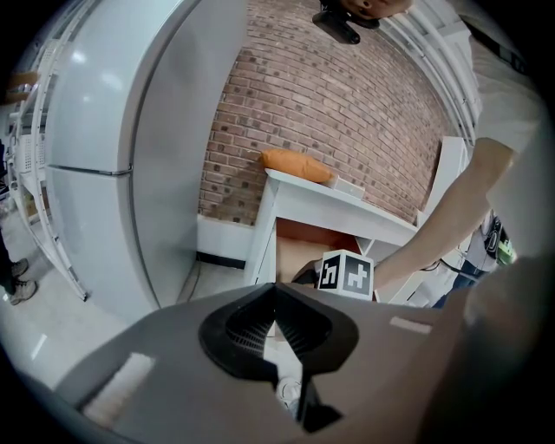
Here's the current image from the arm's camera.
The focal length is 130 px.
Q: Along the viewing direction, how far away is pixel 218,238, in mm? Digits only.
A: 866
Q: Can you tell if pixel 225,164 is more than 1200 mm away from the camera? (Y/N)
A: N.
Q: Distance of pixel 295,340 from the lens, in mm? Digits only.
A: 77
Q: please estimate depth for pixel 237,208
(in mm) Digits only.
A: 830
